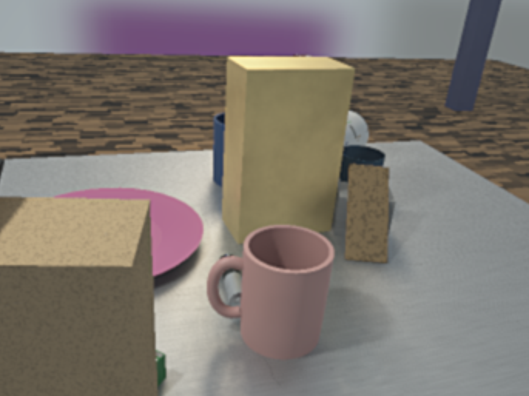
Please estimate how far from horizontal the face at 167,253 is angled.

approximately 15 degrees

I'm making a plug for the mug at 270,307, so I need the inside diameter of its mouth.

approximately 6.4 cm

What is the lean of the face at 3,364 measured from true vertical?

approximately 0 degrees

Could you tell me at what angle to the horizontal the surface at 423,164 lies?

approximately 0 degrees

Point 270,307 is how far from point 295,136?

approximately 20.8 cm

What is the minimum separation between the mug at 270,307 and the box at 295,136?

approximately 10.9 cm

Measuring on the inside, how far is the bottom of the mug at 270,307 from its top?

approximately 8.0 cm

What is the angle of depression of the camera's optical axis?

approximately 26 degrees

